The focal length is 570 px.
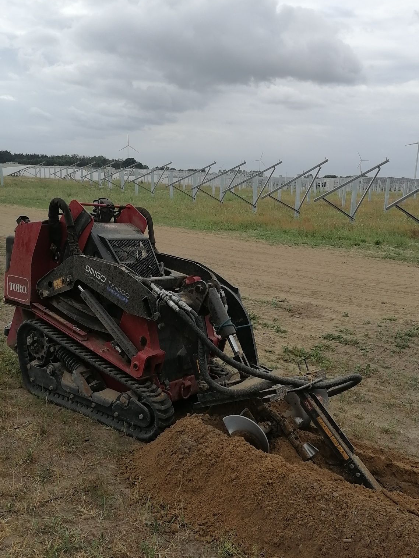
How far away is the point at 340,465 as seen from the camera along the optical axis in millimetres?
4063

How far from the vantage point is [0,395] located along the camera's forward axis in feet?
17.7

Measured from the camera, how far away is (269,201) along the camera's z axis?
35518 millimetres

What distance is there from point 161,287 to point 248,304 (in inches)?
196

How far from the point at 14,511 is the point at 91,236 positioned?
249 centimetres

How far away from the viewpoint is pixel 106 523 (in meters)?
3.54

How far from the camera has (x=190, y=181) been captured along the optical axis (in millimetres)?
50453

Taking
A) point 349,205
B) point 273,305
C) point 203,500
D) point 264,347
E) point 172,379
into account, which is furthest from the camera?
point 349,205

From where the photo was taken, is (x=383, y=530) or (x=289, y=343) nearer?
(x=383, y=530)

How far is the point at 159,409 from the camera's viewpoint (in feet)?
14.5

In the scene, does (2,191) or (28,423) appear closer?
(28,423)

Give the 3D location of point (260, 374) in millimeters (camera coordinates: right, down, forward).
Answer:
(376, 709, 4188)

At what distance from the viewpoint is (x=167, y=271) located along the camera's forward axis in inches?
219

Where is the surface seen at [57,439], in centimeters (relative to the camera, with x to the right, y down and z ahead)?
(-124, 131, 462)

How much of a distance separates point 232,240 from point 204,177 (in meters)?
22.1

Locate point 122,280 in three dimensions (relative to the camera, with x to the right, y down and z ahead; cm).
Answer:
(-71, 1, 465)

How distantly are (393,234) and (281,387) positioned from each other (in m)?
15.9

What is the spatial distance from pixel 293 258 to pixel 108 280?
33.3ft

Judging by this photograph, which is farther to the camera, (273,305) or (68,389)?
(273,305)

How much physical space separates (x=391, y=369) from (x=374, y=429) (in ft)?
5.78

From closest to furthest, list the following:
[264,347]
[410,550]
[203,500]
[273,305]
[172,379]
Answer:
[410,550], [203,500], [172,379], [264,347], [273,305]

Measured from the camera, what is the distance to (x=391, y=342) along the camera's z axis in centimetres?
769

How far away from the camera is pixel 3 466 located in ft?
13.6
